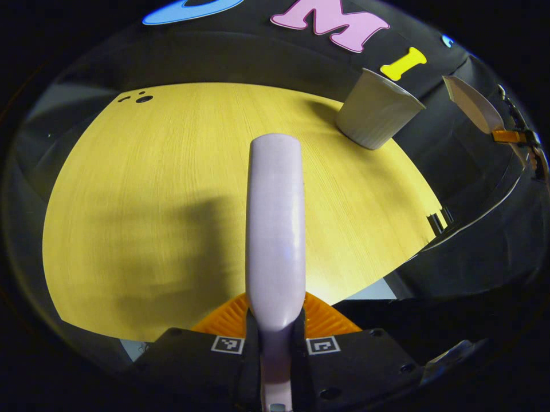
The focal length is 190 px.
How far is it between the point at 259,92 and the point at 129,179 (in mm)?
472

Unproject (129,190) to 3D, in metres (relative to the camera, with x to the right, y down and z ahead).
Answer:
(-0.222, -0.028, 0.214)

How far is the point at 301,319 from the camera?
0.305ft

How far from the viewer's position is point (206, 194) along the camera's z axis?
0.830 feet

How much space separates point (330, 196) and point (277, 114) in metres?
0.284

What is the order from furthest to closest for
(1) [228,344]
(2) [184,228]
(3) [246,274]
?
(2) [184,228] > (3) [246,274] > (1) [228,344]

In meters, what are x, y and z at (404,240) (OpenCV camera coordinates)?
(0.303, 0.090, 0.343)

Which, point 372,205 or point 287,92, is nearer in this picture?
point 372,205

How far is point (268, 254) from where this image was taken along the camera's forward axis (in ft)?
0.351

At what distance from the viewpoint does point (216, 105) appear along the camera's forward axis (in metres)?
0.376

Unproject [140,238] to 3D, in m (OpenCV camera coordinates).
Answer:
(-0.178, 0.047, 0.190)

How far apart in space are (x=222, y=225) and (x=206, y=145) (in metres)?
0.175

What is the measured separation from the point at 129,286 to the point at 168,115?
1.274 feet

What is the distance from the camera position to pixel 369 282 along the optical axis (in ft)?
0.850

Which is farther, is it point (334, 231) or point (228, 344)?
point (334, 231)

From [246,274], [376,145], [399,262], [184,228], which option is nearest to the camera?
[246,274]

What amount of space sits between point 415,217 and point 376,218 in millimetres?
194

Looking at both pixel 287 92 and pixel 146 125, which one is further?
pixel 287 92

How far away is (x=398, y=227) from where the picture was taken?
356mm

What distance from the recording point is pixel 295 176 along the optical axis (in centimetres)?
12.6

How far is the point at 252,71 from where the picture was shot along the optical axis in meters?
0.445

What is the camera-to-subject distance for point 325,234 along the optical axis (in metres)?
0.283

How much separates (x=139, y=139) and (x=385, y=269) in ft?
1.810
